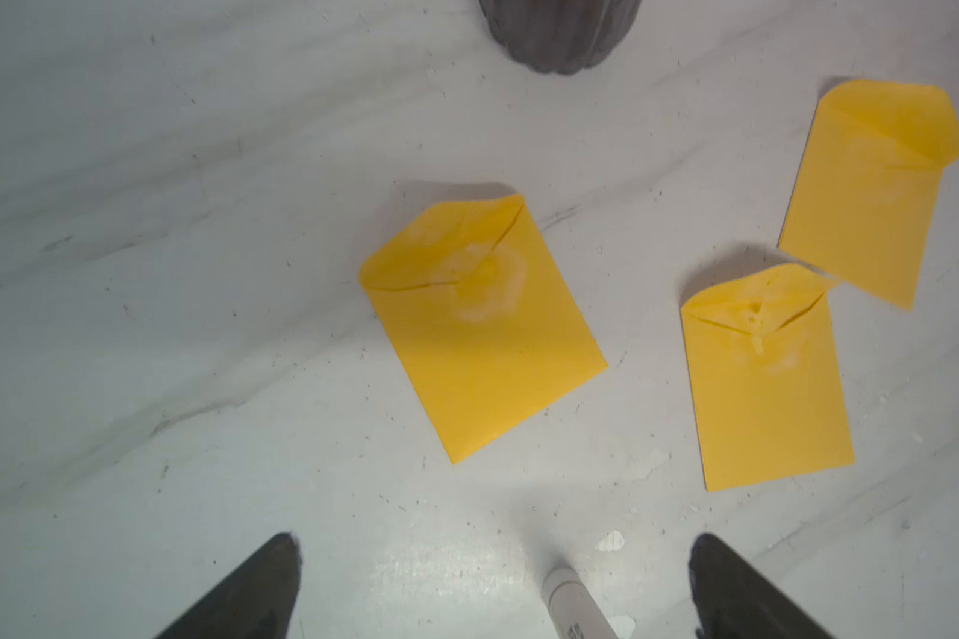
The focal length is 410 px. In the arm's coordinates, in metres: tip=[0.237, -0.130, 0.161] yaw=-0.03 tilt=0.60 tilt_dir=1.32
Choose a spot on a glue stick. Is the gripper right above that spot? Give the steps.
Glue stick: at (588, 635)
Where the gripper would land: (463, 449)
Offset right in the image ≈ 0.054 m
Offset up in the image ≈ -0.070 m
Image right, in the arm's axes = (cos(yaw), sin(yaw)) = (cos(-0.03), sin(-0.03)) = (1.000, -0.030)
Image up, in the arm's axes = (-sin(yaw), cos(yaw)) = (0.030, 1.000)
Move = offset right × image right + offset up × image up = 0.054 × (1.000, -0.030) + (-0.070) × (0.030, 1.000) = (0.052, -0.072) m
Target = tip + move = (0.237, -0.130) + (0.052, -0.072) = (0.289, -0.202) m
Distance to move = √(0.052² + (-0.072)²) = 0.089 m
Lined up (within 0.02 m)? 0.089 ≥ 0.02, so no
